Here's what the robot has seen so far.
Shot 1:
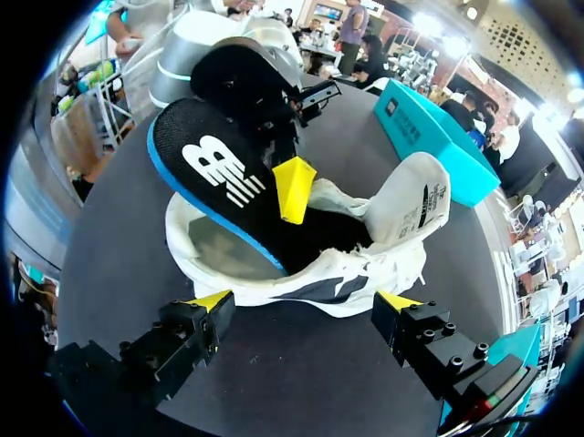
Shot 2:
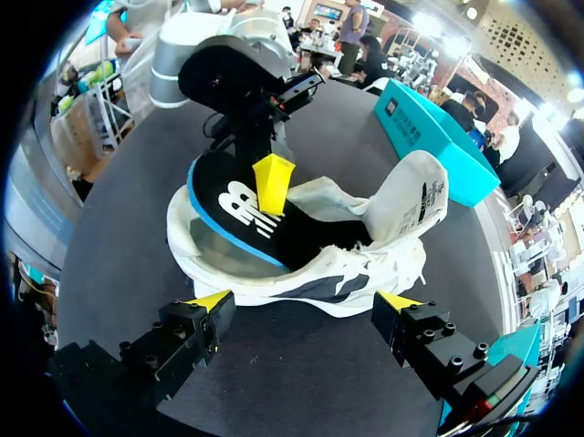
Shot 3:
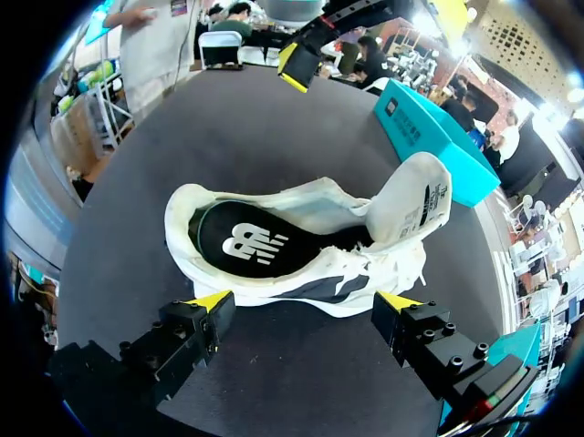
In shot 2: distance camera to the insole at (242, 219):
0.11 meters.
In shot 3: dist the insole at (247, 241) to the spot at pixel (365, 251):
0.09 meters.
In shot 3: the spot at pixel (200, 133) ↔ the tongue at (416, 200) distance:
0.36 meters.
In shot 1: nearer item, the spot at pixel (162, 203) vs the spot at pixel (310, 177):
The spot at pixel (310, 177).
